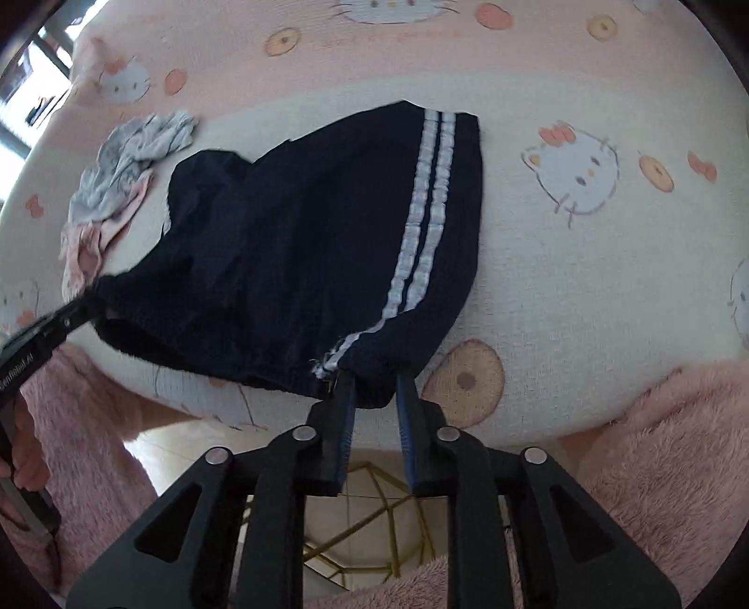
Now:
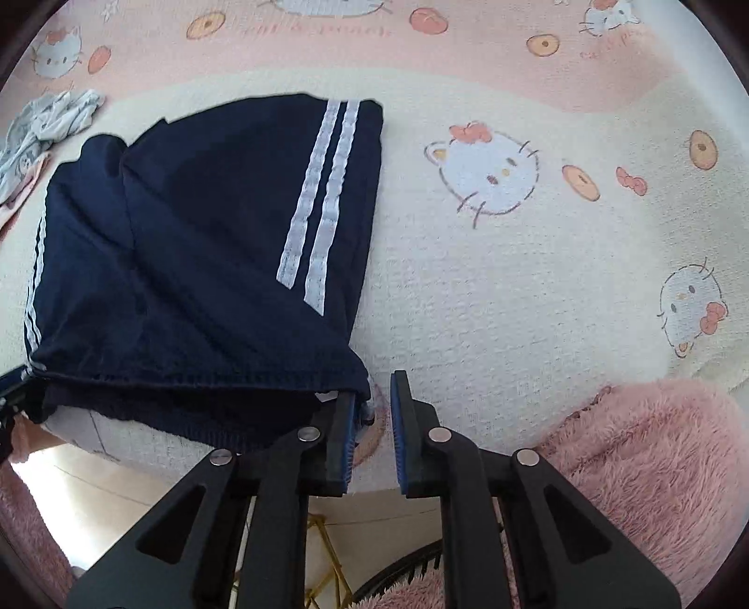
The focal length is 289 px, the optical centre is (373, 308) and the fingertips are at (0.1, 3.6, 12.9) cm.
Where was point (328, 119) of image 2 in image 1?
[428, 130]
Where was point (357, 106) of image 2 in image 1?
[453, 119]
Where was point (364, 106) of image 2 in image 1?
[460, 118]
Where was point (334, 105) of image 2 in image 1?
[431, 116]
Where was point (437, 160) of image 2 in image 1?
[533, 166]
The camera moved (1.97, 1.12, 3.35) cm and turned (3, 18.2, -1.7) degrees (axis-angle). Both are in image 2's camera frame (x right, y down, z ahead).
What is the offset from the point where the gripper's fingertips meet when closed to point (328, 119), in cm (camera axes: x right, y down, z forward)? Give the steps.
Same point in image 1: (428, 130)
Lens distortion: too large to triangulate
Estimated depth ≈ 17.6 cm
Right of the camera ≈ -3.3 cm
Down from the camera ≈ -13.8 cm
From the fingertips = (right, down, depth) - fingertips = (-3.3, -13.8, 17.6) - (0.1, 3.6, 12.9) = (-3.4, -17.4, 4.7) cm
Would closing now pinch that exact spot? no
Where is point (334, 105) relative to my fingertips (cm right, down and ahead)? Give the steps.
Same point in image 1: (431, 116)
Lens distortion: too large to triangulate
Estimated depth ≈ 18.2 cm
Right of the camera ≈ -3.0 cm
Down from the camera ≈ -15.7 cm
From the fingertips = (right, down, depth) - fingertips = (-3.0, -15.7, 18.2) - (0.1, 3.6, 12.9) = (-3.1, -19.3, 5.3) cm
Would closing now pinch that exact spot? no
